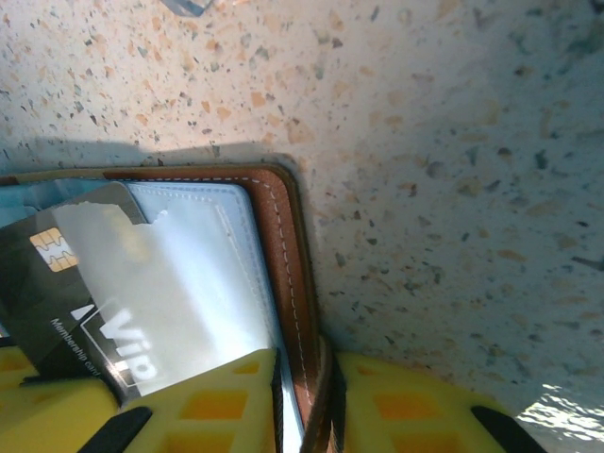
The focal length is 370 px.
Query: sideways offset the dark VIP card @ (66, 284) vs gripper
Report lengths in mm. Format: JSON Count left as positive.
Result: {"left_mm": 68}
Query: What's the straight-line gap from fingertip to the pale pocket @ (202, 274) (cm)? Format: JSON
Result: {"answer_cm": 3.5}
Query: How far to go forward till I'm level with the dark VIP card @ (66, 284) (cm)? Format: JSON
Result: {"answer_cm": 1.7}
